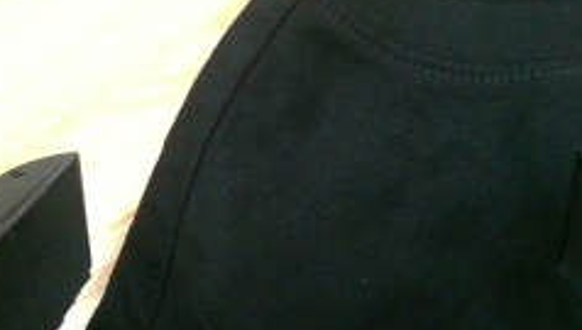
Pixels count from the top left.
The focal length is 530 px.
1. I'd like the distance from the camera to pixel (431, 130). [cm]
Roughly 11.9 cm.
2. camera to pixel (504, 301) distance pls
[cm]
Estimated at 10.9 cm.
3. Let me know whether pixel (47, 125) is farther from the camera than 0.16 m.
no
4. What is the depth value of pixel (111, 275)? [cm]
11.0 cm or so.
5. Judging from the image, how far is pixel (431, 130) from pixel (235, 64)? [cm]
4.6 cm
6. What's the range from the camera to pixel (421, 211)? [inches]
Its depth is about 4.5 in.
